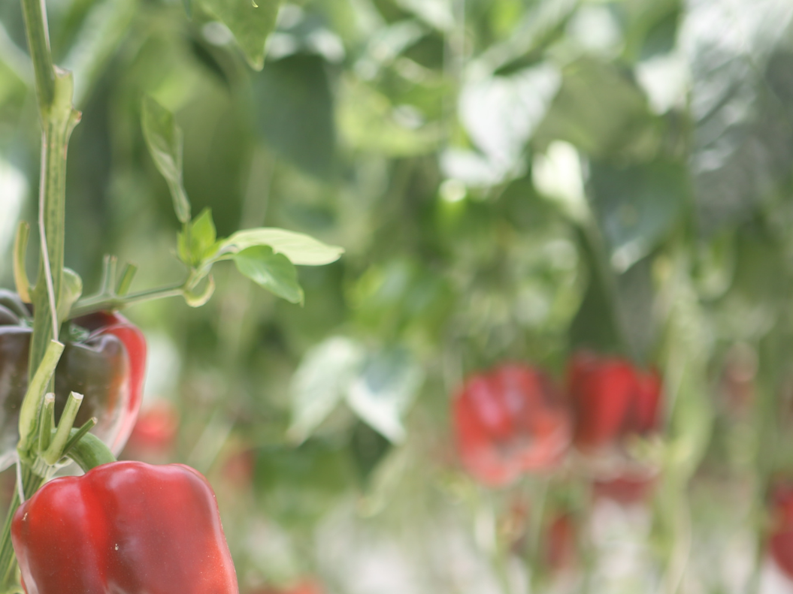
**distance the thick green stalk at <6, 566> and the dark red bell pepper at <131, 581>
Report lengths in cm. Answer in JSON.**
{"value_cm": 4.8}

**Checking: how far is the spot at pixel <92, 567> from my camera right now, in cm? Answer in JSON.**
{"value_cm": 67.5}

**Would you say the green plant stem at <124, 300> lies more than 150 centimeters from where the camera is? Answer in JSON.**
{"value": false}

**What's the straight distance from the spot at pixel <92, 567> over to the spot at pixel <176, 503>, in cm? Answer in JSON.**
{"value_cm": 4.0}

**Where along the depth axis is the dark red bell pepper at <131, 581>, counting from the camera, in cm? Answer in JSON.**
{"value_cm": 68.0}

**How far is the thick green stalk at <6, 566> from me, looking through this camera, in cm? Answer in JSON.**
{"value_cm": 69.6}

